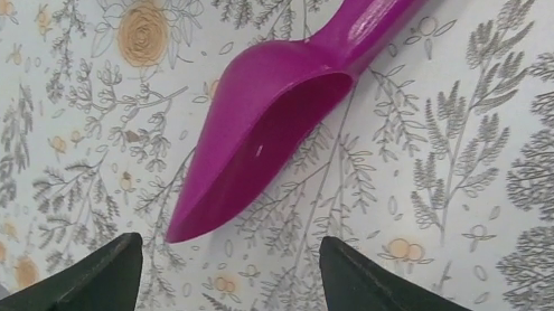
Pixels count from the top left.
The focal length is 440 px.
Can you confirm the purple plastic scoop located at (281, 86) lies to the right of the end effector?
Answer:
Yep.
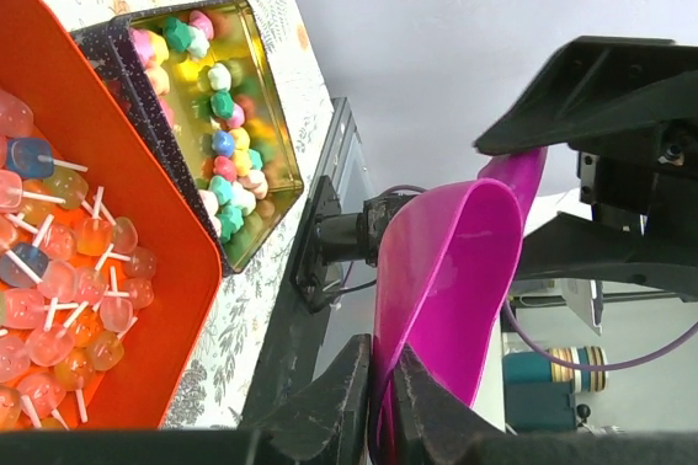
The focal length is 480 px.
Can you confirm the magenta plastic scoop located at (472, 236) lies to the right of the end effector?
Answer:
Yep.
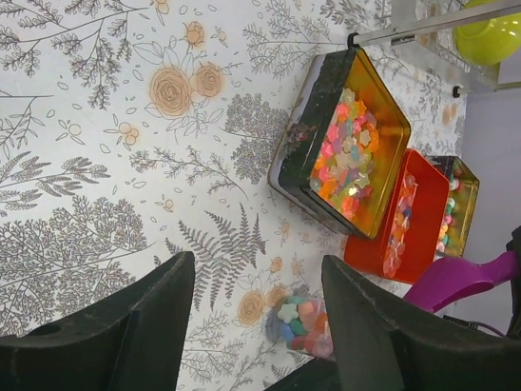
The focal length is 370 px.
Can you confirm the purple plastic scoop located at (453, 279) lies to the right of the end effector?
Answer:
Yep.
